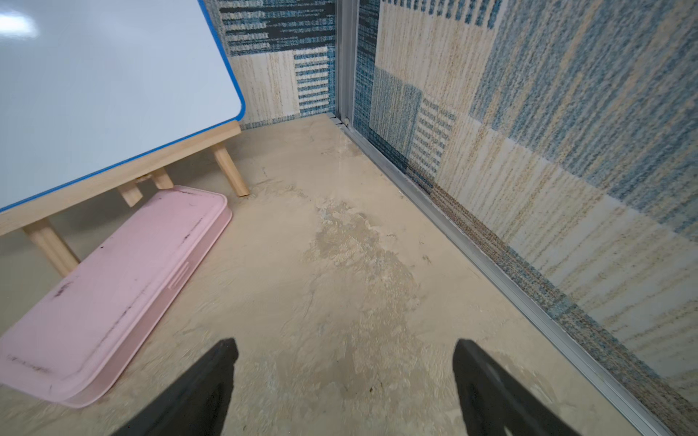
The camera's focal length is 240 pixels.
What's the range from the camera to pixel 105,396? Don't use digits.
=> nineteen centimetres
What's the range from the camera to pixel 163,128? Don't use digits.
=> twenty-six centimetres
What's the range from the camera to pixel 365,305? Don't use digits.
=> twenty-four centimetres
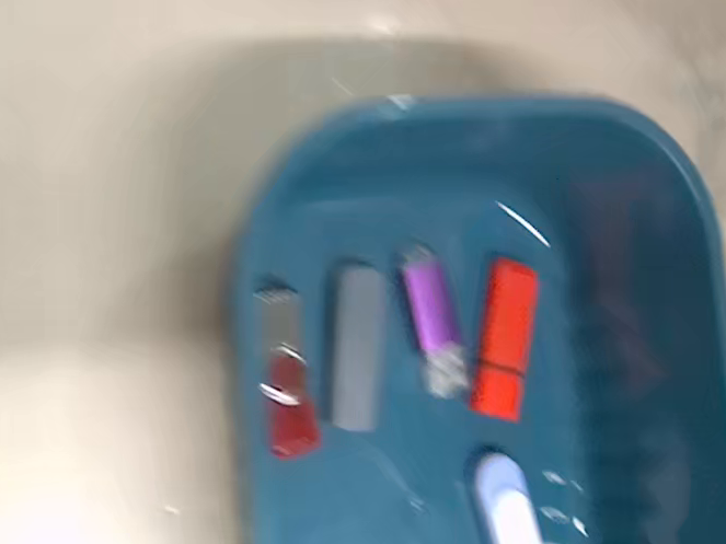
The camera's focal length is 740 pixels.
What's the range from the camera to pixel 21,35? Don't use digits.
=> twenty-three centimetres
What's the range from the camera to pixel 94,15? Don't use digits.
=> twenty-four centimetres
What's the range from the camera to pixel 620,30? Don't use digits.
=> thirty-three centimetres
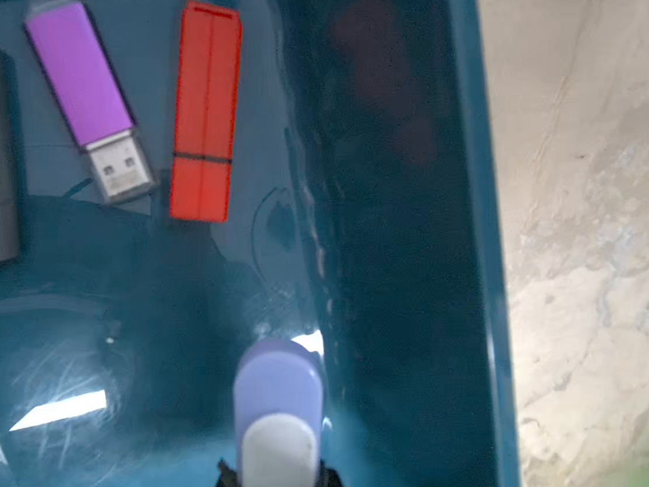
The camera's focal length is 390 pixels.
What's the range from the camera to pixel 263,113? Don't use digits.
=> twelve centimetres
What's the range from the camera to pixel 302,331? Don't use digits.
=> thirteen centimetres
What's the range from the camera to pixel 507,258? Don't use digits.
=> fifteen centimetres
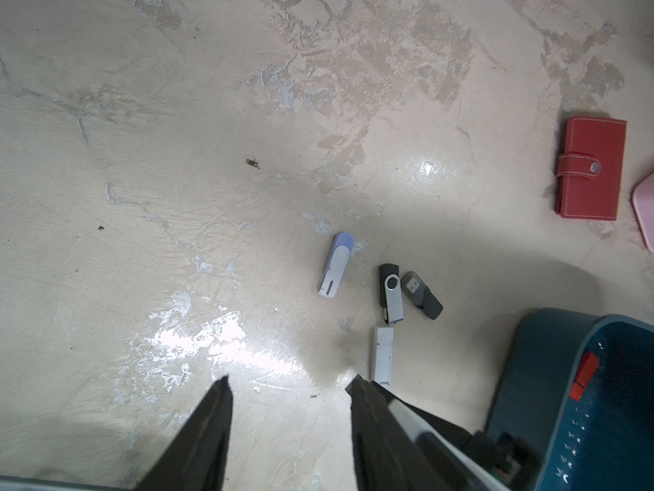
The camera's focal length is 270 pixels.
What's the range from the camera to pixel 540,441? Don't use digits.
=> twenty-eight centimetres
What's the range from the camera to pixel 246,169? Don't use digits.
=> twenty-four centimetres
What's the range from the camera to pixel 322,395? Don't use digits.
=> twenty-seven centimetres
